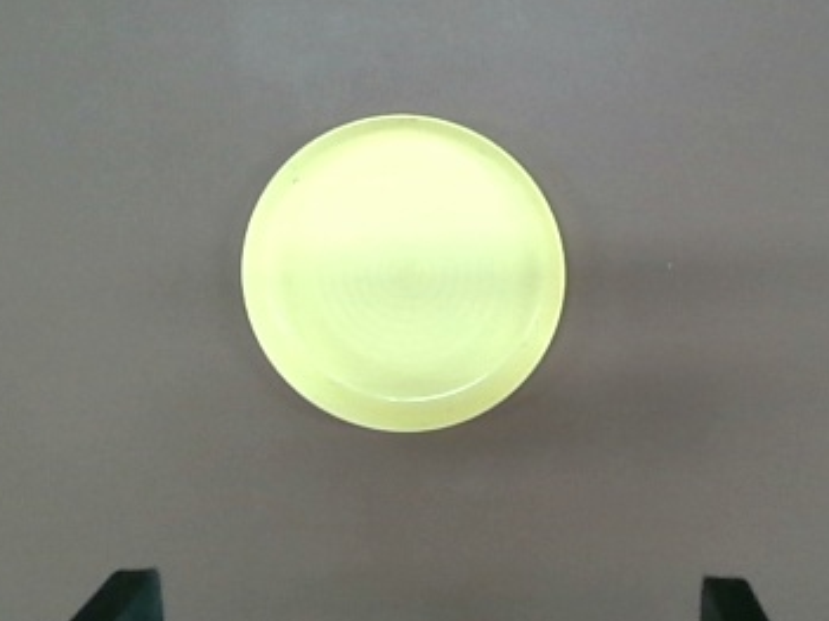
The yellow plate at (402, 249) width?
19 cm
